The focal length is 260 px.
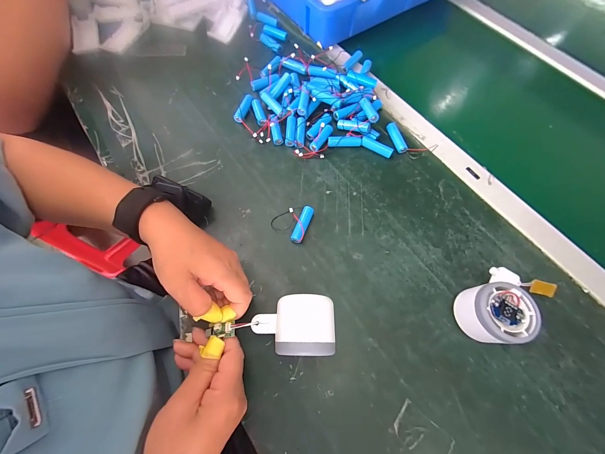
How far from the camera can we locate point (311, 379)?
270 millimetres

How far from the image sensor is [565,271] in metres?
0.323

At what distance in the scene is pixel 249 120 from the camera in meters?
0.404

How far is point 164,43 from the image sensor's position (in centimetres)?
46.8

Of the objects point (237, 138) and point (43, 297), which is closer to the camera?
point (43, 297)

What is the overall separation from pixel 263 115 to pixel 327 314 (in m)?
0.309

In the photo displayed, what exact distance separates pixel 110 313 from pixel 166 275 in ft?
0.217

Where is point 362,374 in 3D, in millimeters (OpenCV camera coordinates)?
(64, 158, 273)

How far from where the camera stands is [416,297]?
30.7cm

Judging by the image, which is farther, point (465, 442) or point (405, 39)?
point (405, 39)

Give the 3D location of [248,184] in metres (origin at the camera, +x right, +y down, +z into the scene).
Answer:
(-0.076, -0.059, 0.358)

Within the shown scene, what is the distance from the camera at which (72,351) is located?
0.201 meters

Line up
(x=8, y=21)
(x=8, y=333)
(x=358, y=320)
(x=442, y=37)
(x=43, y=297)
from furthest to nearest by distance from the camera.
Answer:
1. (x=442, y=37)
2. (x=8, y=21)
3. (x=358, y=320)
4. (x=43, y=297)
5. (x=8, y=333)

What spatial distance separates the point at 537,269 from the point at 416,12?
21.31 inches

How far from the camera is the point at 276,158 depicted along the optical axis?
1.257ft

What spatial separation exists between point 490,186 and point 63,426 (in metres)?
0.517

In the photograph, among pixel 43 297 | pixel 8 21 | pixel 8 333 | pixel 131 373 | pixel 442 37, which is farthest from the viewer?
pixel 442 37

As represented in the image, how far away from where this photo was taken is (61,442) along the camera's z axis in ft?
0.572

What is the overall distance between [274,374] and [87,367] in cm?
16.3

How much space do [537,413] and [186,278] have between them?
379mm

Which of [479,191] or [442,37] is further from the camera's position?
[442,37]

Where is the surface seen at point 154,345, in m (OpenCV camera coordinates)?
(-0.157, 0.126, 0.273)

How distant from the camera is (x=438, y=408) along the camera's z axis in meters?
0.265
